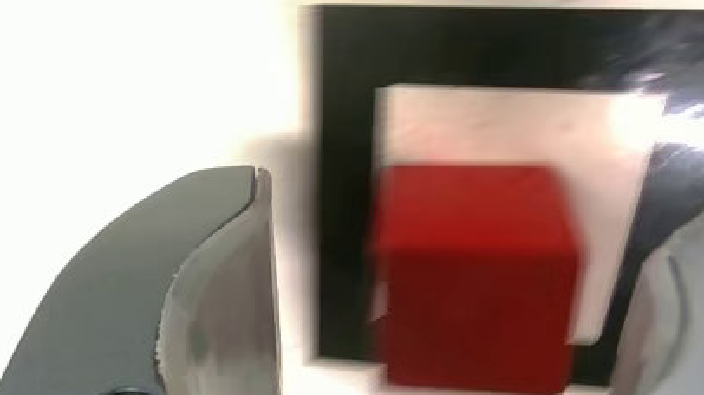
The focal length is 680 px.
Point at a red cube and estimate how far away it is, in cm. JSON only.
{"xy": [474, 241], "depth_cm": 13.5}
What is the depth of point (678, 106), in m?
0.149
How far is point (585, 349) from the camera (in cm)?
18.7
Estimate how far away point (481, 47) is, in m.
0.151
